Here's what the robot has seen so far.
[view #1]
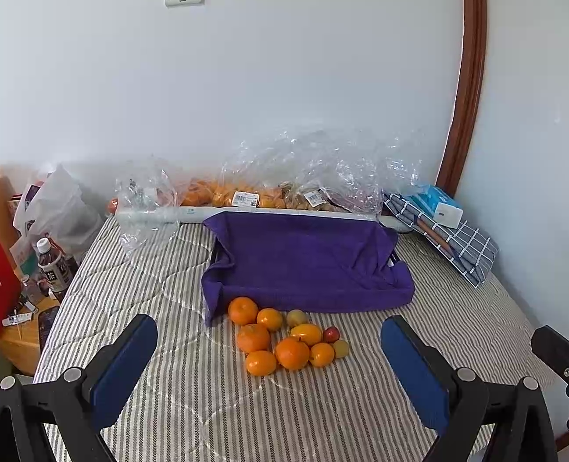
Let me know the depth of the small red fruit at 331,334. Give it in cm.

Roughly 33.6 centimetres.

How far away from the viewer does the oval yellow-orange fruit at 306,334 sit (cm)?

Roughly 32.4 centimetres.

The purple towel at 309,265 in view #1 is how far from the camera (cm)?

Roughly 47.0 centimetres.

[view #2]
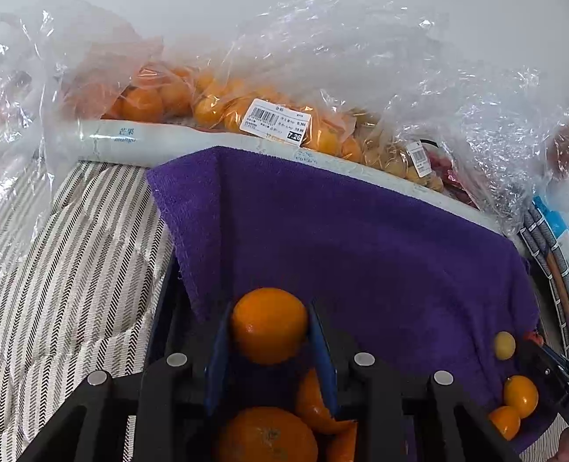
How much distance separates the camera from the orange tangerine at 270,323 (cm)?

Roughly 10.1 centimetres.

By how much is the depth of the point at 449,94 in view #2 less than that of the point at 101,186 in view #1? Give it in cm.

35.8 centimetres.

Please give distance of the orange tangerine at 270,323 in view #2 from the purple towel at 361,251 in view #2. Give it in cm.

Roughly 10.6 centimetres.

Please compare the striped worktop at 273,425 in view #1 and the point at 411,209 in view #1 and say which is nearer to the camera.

The striped worktop at 273,425 in view #1.

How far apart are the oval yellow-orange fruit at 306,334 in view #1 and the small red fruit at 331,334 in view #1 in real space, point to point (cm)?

Roughly 3.7 centimetres.

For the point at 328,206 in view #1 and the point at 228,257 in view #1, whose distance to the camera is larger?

The point at 328,206 in view #1.

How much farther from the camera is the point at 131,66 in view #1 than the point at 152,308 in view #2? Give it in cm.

34.0 centimetres.

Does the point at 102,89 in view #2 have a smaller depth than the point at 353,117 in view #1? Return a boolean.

True

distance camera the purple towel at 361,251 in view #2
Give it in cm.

Roughly 18.5 centimetres.

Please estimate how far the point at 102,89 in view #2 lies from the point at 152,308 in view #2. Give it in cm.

Roughly 17.2 centimetres.

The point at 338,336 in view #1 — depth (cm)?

Roughly 33.8 centimetres.

